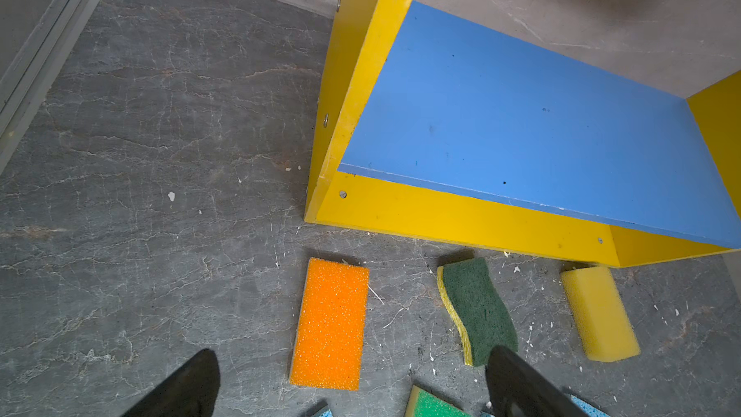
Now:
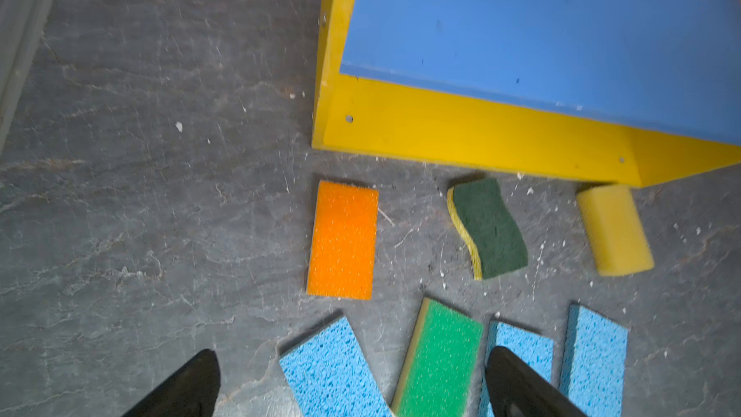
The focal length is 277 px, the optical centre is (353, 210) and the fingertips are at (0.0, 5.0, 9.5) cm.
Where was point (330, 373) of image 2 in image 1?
out of view
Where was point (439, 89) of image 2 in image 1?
[432, 191]
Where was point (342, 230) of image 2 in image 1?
[331, 312]
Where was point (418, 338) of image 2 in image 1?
out of view
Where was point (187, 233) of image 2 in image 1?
[166, 311]
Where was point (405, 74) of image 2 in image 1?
[401, 177]
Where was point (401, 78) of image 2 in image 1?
[397, 180]
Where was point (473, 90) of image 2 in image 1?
[464, 193]
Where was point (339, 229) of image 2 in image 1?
[328, 310]
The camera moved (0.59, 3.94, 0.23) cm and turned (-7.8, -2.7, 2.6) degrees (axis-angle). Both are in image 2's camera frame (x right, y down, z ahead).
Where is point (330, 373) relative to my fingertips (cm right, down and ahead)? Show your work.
Same point in image 1: out of view, so can't triangulate
Depth ≈ 27.5 cm
Right of the camera ≈ -2.3 cm
Down from the camera ≈ 15.2 cm
From the fingertips = (right, down, depth) - fingertips = (-2.3, 15.2, 27.5) - (0.0, 5.0, 9.5) = (-2.3, 10.2, 18.0) cm
Between the fingers? no
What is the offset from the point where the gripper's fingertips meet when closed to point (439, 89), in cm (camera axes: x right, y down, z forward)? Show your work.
Same point in image 1: (432, 191)
Lens distortion: small, but non-square pixels can throw off triangulation
Depth ≈ 22.1 cm
Right of the camera ≈ 6.8 cm
Down from the camera ≈ -9.0 cm
From the fingertips = (right, down, depth) - fingertips = (6.8, -9.0, 22.1) - (0.0, 5.0, 9.5) = (6.8, -14.0, 12.6) cm
Between the fingers? no
